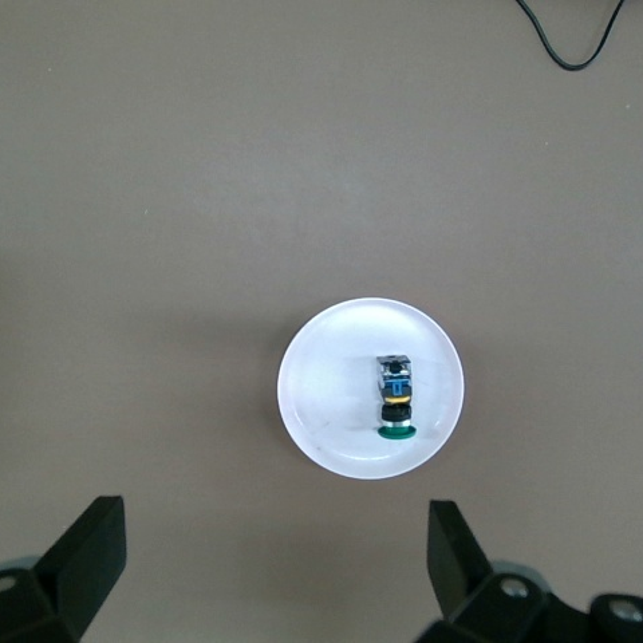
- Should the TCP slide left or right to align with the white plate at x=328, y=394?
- right
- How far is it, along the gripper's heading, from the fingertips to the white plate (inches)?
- 14.2 inches
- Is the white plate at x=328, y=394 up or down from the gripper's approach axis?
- down
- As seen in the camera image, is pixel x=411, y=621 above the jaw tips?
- no
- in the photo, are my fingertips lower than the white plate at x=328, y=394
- yes
